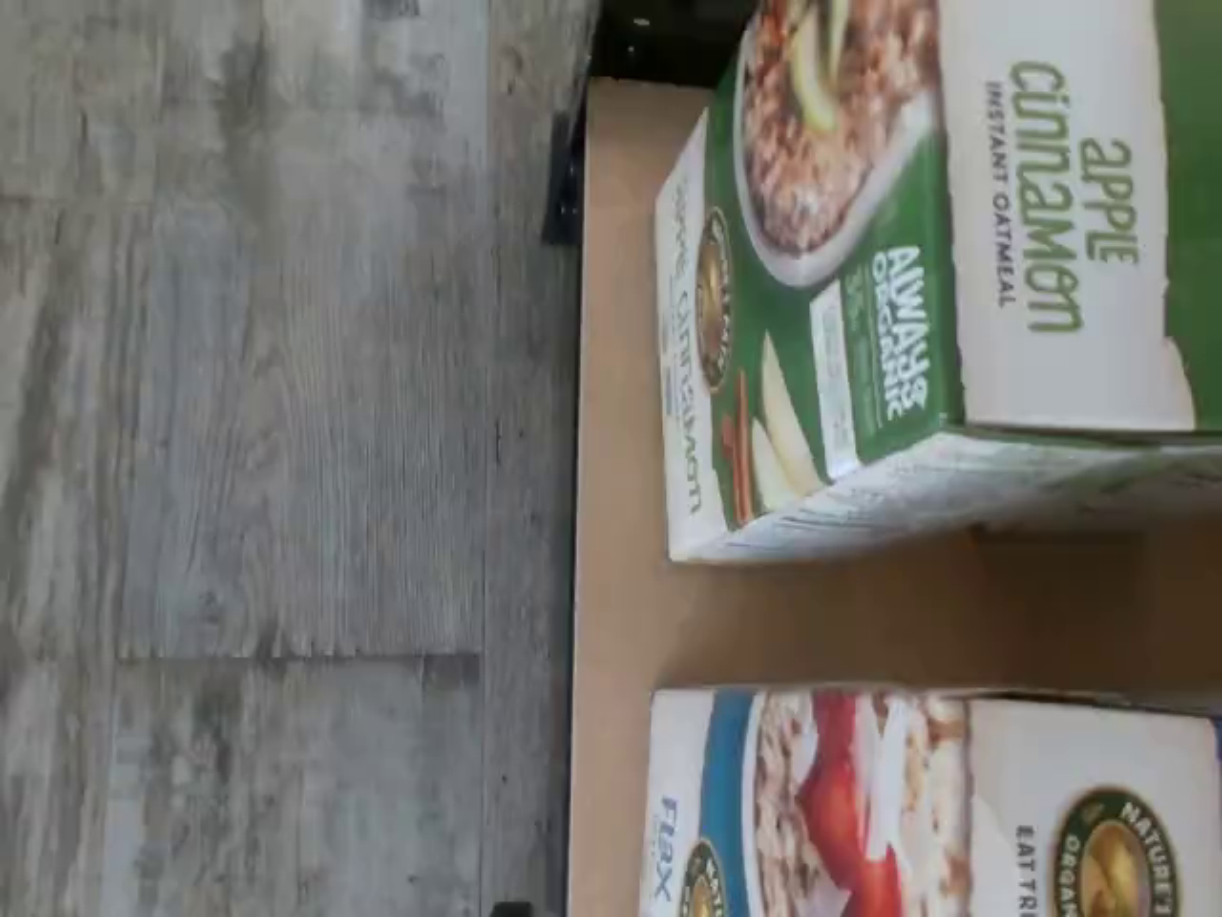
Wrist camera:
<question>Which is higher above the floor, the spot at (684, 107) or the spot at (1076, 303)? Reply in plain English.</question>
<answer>The one that's higher is the spot at (1076, 303).</answer>
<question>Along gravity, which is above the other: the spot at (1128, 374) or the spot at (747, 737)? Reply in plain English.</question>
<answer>Of the spot at (1128, 374) and the spot at (747, 737), the spot at (1128, 374) is higher.</answer>
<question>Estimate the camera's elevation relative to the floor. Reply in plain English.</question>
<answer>The lens's height over the floor is 451mm.</answer>
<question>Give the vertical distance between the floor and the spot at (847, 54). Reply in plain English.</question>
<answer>Measured up from the floor, the spot at (847, 54) is at 259mm.</answer>
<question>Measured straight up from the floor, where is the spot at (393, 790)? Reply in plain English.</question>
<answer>Relative to the floor, the height of the spot at (393, 790) is 0mm.</answer>
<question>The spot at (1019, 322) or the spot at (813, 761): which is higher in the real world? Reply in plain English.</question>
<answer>The one that's higher is the spot at (1019, 322).</answer>
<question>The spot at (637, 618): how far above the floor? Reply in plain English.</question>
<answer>Relative to the floor, the height of the spot at (637, 618) is 78mm.</answer>
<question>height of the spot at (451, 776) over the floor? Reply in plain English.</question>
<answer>Relative to the floor, the height of the spot at (451, 776) is 0mm.</answer>
